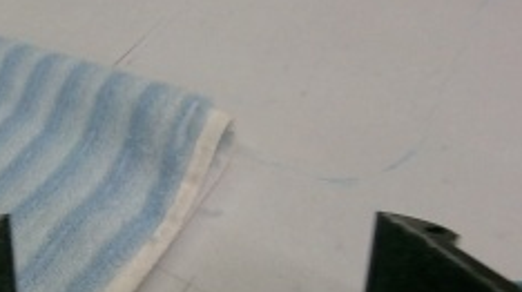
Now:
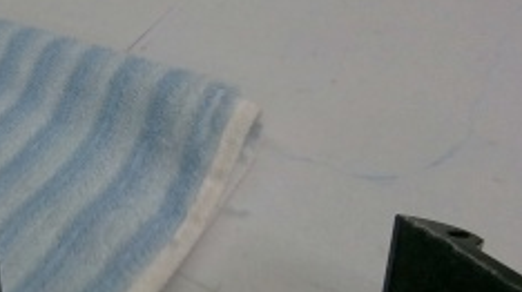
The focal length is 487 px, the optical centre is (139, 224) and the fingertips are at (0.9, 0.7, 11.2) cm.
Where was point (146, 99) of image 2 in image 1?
[128, 110]
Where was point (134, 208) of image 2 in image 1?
[119, 209]
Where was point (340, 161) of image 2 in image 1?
[305, 166]
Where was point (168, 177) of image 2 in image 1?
[149, 181]
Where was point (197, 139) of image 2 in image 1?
[174, 146]
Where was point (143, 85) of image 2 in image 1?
[126, 98]
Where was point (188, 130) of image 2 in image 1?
[166, 139]
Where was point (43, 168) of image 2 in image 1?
[36, 174]
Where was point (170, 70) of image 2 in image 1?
[151, 83]
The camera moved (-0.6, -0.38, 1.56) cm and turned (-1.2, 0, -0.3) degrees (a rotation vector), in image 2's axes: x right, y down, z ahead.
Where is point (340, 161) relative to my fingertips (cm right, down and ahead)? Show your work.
Same point in image 1: (305, 166)
Lens distortion: small
Corrected for the turn = (305, 166) rotated by (1.2, 0, 0.3) degrees = (306, 157)
Shift in x = 306 - 340 = -34 px
Pixels from centre = 306 - 139 = 167 px
Depth = (focal length * move right - pixels from centre * move ahead) / shift = (487 * (-0.6) - 167 * 1.56) / (-34) = (-292.2 - 260.52) / (-34) = -552.72 / (-34) = 16.3 cm
Right of the camera = (x - centre x) * depth / focal length = (340 - 139) * 16.3 / 487 = 6.7 cm
Down from the camera = (y - centre y) * depth / focal length = (161 - 224) * 16.3 / 487 = -2.1 cm
Offset = (right, down, depth) - fingertips = (6.7, -2.1, 16.3) - (0.9, 0.7, 11.2) = (5.8, -2.8, 5.1) cm
Between the fingers? no
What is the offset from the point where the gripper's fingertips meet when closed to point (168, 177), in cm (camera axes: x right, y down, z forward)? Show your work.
Same point in image 1: (149, 181)
Lens distortion: small
Corrected for the turn = (149, 181) rotated by (1.2, 0, 0.3) degrees = (149, 171)
Shift in x = 149 - 168 = -19 px
Pixels from centre = 149 - 139 = 10 px
Depth = (focal length * move right - pixels from centre * move ahead) / shift = (487 * (-0.6) - 10 * 1.56) / (-19) = (-292.2 - 15.6) / (-19) = -307.8 / (-19) = 16.2 cm
Right of the camera = (x - centre x) * depth / focal length = (168 - 139) * 16.2 / 487 = 1.0 cm
Down from the camera = (y - centre y) * depth / focal length = (177 - 224) * 16.2 / 487 = -1.6 cm
Offset = (right, down, depth) - fingertips = (1.0, -1.6, 16.2) - (0.9, 0.7, 11.2) = (0.1, -2.3, 5.0) cm
Between the fingers? no
